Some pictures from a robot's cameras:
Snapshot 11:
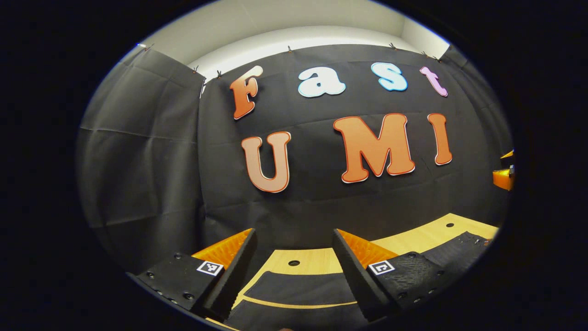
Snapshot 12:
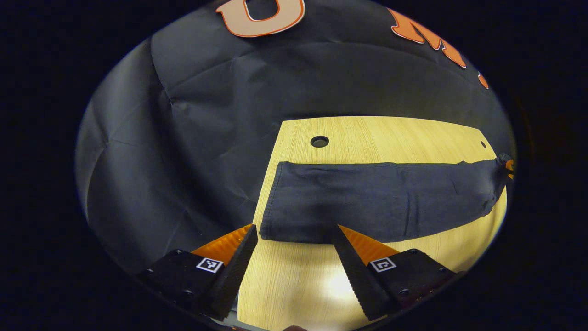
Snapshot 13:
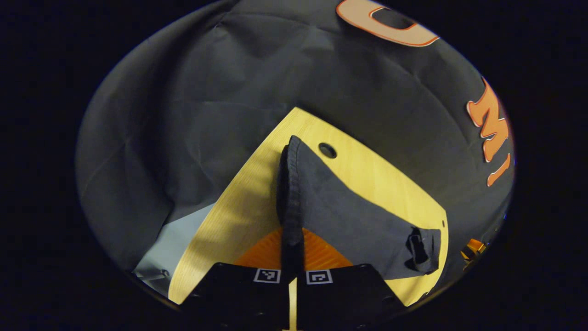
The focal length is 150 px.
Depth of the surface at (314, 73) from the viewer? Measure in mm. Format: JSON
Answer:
{"value_mm": 329}
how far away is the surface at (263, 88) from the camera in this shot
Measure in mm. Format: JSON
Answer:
{"value_mm": 410}
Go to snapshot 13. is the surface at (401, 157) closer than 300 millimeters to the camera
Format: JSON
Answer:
{"value": false}
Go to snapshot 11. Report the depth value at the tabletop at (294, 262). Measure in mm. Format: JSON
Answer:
{"value_mm": 577}
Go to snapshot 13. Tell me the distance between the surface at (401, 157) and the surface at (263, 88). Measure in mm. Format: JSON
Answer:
{"value_mm": 552}
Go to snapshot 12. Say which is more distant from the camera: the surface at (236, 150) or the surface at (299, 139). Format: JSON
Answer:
{"value": "surface at (236, 150)"}
